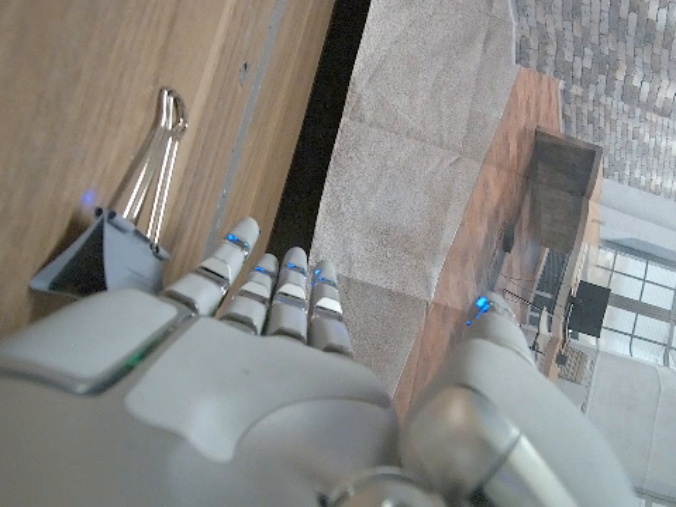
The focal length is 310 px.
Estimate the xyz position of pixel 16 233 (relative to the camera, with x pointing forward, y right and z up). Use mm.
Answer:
(97, -97, 6)

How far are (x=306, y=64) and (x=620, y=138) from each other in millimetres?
527

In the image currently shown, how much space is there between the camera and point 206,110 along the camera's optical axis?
0.629 ft

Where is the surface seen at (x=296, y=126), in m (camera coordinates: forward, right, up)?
(0.474, -0.062, 0.176)

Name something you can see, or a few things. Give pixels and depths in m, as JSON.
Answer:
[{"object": "black binder clip", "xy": [113, 254], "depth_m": 0.116}]

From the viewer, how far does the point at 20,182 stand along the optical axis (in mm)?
94

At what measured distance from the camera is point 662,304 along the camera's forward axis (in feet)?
1.631

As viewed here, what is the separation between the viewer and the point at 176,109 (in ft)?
0.526

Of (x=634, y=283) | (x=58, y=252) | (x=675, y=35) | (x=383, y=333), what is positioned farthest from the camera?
(x=675, y=35)

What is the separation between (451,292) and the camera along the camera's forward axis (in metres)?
0.475

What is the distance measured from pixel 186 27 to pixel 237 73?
7.1 cm

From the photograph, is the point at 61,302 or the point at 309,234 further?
the point at 309,234

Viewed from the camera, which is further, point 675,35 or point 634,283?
point 675,35

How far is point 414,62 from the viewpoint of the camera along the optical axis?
0.500m

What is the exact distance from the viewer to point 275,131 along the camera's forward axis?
0.362 m

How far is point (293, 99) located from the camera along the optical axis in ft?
1.353

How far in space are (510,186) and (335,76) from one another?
1.089ft

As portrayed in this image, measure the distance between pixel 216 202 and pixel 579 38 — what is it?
647 mm
